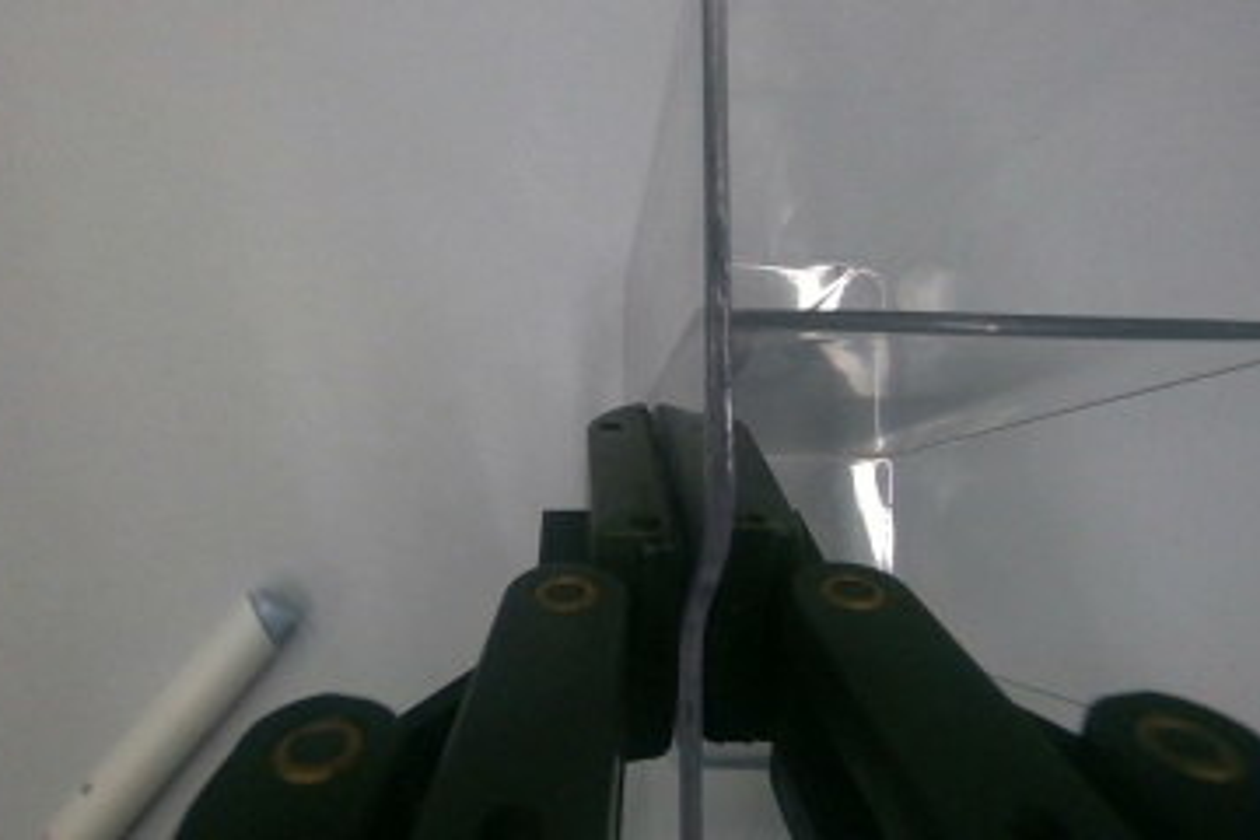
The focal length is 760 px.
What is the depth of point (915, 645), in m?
0.065
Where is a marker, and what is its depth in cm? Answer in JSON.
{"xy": [197, 680], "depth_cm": 15.2}
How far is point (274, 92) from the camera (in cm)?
18.6
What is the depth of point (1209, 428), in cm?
18.7
